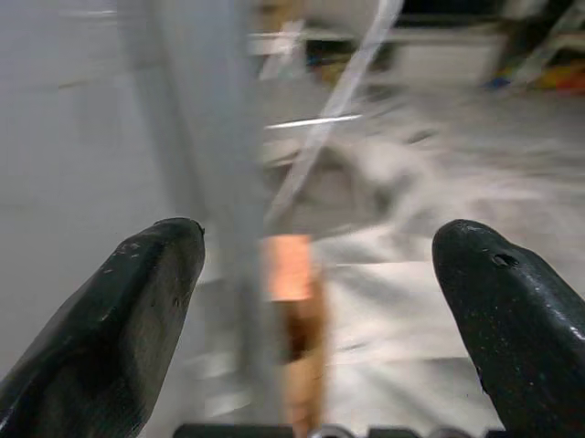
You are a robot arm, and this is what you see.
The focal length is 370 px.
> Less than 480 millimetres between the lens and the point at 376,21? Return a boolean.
false
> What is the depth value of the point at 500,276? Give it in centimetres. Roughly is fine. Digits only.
7
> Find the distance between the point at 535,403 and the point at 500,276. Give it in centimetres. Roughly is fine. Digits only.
2
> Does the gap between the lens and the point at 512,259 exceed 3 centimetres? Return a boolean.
true
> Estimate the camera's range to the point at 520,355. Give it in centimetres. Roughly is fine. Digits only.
7
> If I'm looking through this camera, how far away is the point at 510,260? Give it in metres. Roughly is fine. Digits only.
0.07
